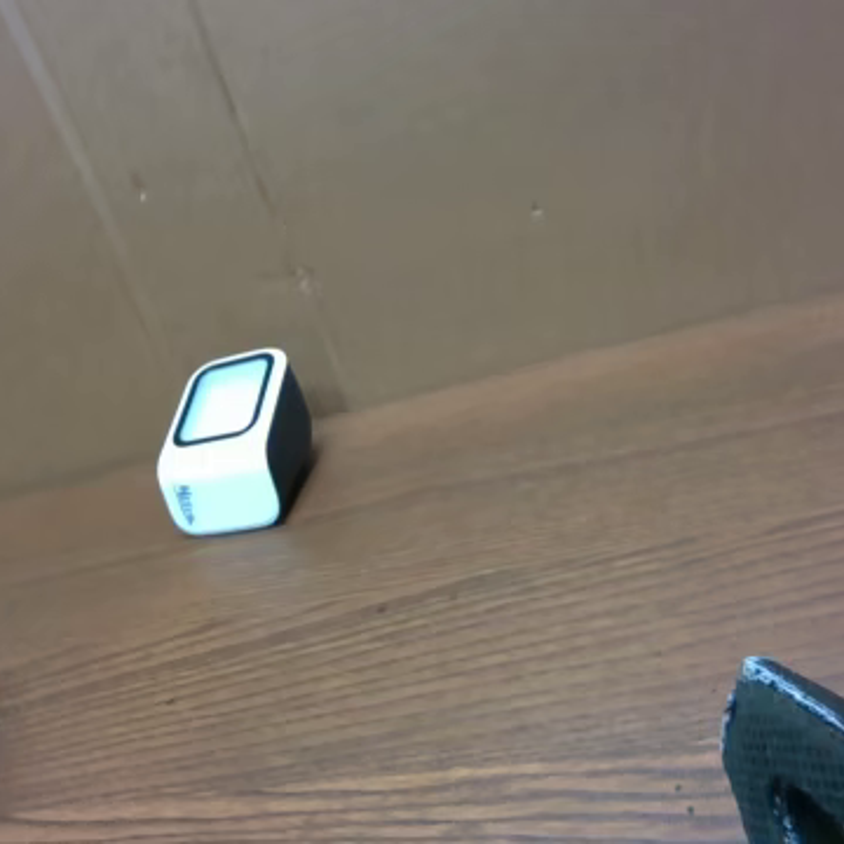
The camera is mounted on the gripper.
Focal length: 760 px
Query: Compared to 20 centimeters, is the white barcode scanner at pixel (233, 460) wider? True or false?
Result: False.
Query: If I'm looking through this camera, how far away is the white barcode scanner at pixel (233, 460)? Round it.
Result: Approximately 20 inches.
